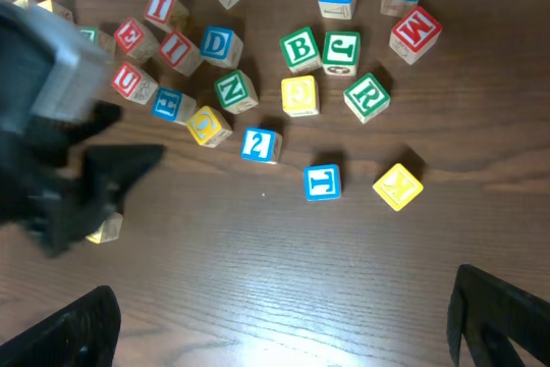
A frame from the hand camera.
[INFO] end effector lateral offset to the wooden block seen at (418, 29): 12.0cm right.
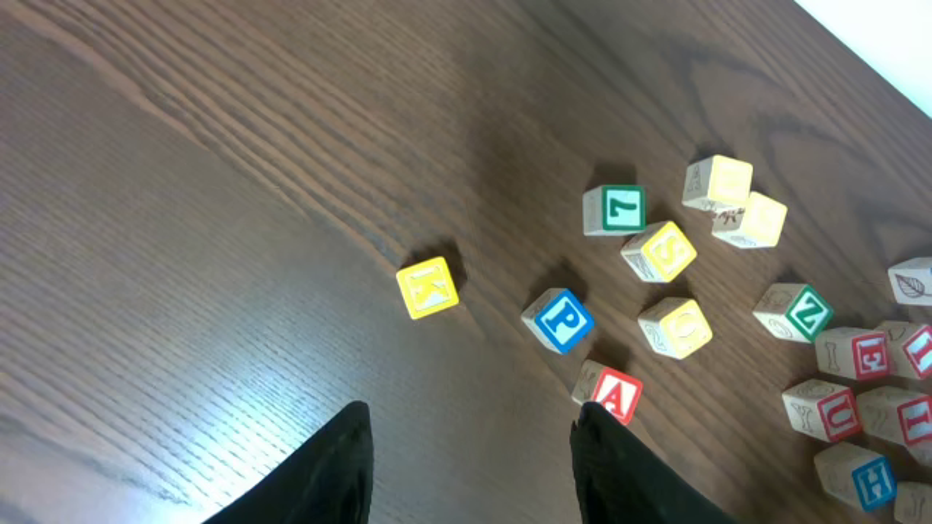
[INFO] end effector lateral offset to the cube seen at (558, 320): 5.6cm right.
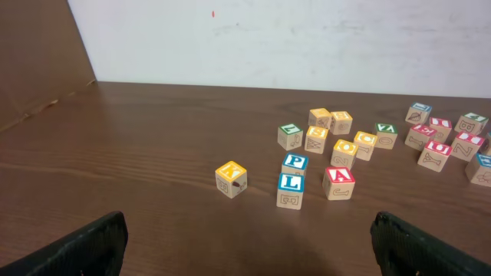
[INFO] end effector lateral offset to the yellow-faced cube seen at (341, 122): 16.0cm right.
